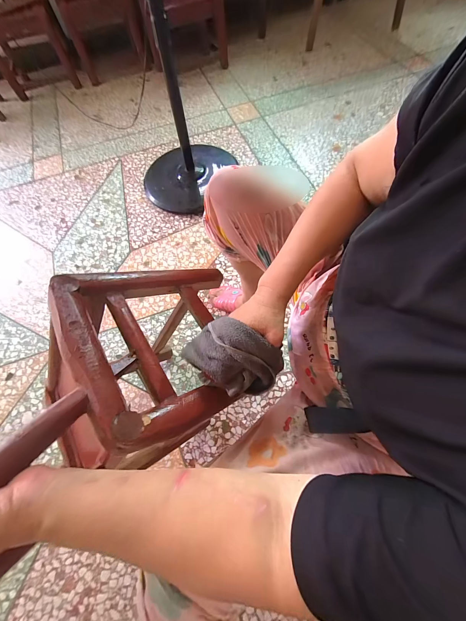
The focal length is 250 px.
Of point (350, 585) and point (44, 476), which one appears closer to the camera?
point (350, 585)

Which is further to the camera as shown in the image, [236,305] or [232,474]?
[236,305]

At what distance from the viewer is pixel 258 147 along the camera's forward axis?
48.17 inches

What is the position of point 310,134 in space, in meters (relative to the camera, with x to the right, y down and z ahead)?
(0.390, -0.882, 1.235)

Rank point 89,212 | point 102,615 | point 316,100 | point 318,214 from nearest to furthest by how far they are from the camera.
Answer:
point 318,214 < point 102,615 < point 89,212 < point 316,100

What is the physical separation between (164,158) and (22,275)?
2.630ft

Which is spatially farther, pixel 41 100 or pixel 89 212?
pixel 41 100

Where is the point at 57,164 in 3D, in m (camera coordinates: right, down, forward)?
(-0.883, -0.738, 1.241)

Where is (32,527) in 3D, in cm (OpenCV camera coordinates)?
(-16.1, 17.5, 19.8)

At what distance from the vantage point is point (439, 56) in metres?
1.39

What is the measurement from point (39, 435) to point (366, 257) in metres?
0.38

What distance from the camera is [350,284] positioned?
26.6cm

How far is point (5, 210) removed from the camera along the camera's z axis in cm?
113.5

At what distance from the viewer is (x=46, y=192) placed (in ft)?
3.81

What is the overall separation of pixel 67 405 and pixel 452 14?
2956mm

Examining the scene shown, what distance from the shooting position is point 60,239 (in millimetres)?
1044

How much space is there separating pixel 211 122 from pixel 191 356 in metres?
1.45

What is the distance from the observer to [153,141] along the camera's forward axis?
1.27 metres

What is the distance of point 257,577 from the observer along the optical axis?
0.593ft

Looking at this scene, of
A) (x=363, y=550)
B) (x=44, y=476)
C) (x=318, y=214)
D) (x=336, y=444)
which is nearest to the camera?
(x=363, y=550)

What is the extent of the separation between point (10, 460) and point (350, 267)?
383mm

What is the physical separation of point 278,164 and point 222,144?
30.5 centimetres

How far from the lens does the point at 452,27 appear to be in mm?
1611
